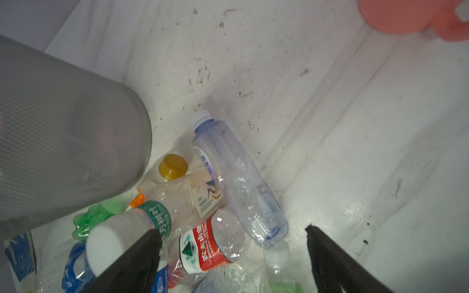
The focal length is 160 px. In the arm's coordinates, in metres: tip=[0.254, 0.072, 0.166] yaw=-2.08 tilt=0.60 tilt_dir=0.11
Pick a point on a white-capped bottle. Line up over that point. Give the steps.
White-capped bottle: at (114, 243)
Going straight down, the gripper lands at: (269, 179)
Offset right in the picture: about -0.080 m
Offset up in the picture: about -0.014 m
Picture right, in the arm's axes = (cos(yaw), sin(yaw)) = (cos(-2.08), sin(-2.08)) = (-0.487, -0.873)
Picture up, in the arm's axes = (-sin(yaw), cos(yaw)) = (0.873, -0.487)
Move = offset right * picture right + offset up * picture up = -0.080 * (-0.487, -0.873) + (-0.014) * (0.873, -0.487) = (0.027, 0.077) m
New position = tip + move = (0.254, 0.072) + (0.027, 0.077) = (0.281, 0.149) m
Length of the move = sqrt(0.027^2 + 0.077^2) = 0.082 m
Lined up already (within 0.02 m)? 0.082 >= 0.02, so no
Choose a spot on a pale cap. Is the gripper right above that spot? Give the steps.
Pale cap: at (201, 119)
Going straight down, the gripper lands at: (269, 179)
Offset right in the picture: about -0.085 m
Offset up in the picture: about 0.081 m
Picture right, in the arm's axes = (cos(yaw), sin(yaw)) = (cos(-2.08), sin(-2.08)) = (-0.487, -0.873)
Picture up, in the arm's axes = (-sin(yaw), cos(yaw)) = (0.873, -0.487)
Move = offset right * picture right + offset up * picture up = -0.085 * (-0.487, -0.873) + 0.081 * (0.873, -0.487) = (0.112, 0.035) m
New position = tip + move = (0.254, 0.072) + (0.112, 0.035) = (0.366, 0.107) m
Length of the move = sqrt(0.112^2 + 0.035^2) = 0.117 m
Lined up (within 0.02 m)? 0.117 >= 0.02, so no
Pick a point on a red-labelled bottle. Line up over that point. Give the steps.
Red-labelled bottle: at (210, 243)
Going straight down, the gripper lands at: (269, 179)
Offset right in the picture: about -0.063 m
Offset up in the picture: about -0.066 m
Picture right, in the arm's axes = (cos(yaw), sin(yaw)) = (cos(-2.08), sin(-2.08)) = (-0.487, -0.873)
Picture up, in the arm's axes = (-sin(yaw), cos(yaw)) = (0.873, -0.487)
Move = offset right * picture right + offset up * picture up = -0.063 * (-0.487, -0.873) + (-0.066) * (0.873, -0.487) = (-0.027, 0.087) m
New position = tip + move = (0.254, 0.072) + (-0.027, 0.087) = (0.227, 0.159) m
Length of the move = sqrt((-0.027)^2 + 0.087^2) = 0.091 m
Lined up already (within 0.02 m)? 0.091 >= 0.02, so no
